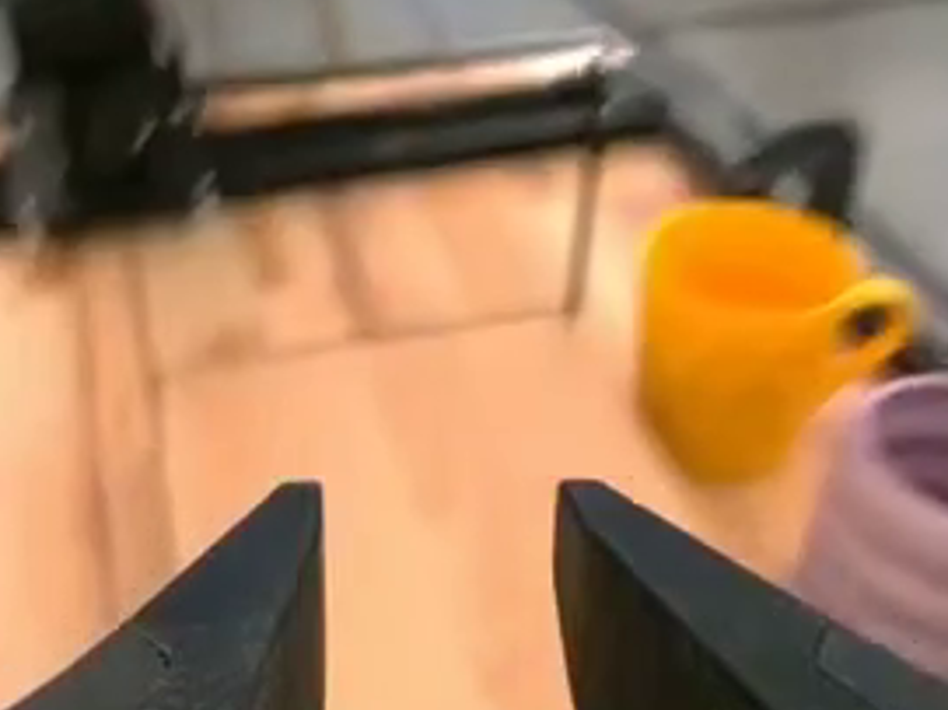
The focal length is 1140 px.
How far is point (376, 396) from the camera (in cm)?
49.9
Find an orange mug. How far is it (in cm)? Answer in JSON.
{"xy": [778, 323], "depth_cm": 44.9}
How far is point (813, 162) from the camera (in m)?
0.676
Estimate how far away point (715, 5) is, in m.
2.937
